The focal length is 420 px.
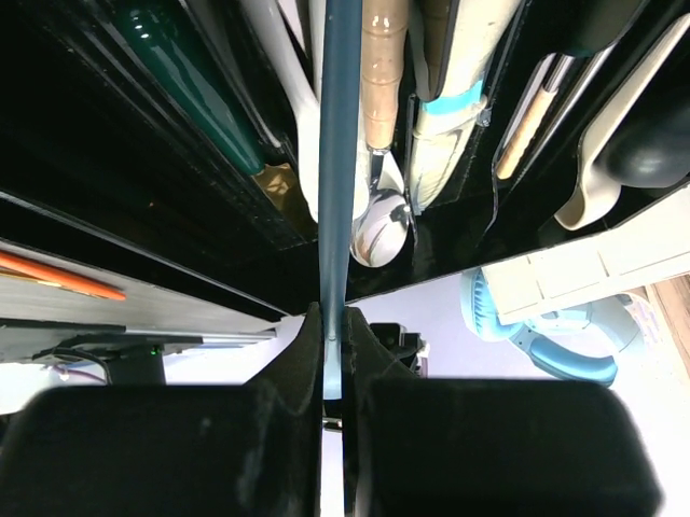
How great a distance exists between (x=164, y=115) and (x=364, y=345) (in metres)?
0.090

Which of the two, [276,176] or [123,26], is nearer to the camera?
[123,26]

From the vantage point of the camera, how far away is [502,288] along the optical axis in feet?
1.483

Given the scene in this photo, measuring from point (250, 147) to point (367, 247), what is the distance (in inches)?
2.94

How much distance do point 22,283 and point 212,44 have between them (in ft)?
0.693

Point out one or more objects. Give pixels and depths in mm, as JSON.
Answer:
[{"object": "blue handle", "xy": [342, 162], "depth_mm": 97}]

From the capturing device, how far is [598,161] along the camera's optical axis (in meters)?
0.201

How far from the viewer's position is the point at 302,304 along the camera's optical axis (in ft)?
0.912

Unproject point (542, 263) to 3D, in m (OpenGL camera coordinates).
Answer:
(0.183, -0.002, -0.392)

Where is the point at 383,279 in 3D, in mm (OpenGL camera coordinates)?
(24, -12, -277)

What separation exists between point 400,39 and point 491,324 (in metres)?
0.453

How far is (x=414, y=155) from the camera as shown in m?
0.182

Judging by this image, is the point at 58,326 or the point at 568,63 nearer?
the point at 568,63

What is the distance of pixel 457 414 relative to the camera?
0.109ft

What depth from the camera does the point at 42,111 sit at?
10.6cm

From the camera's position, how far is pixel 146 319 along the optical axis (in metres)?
0.390

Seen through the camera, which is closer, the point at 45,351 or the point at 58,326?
the point at 58,326

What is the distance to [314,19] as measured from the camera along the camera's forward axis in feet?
0.318
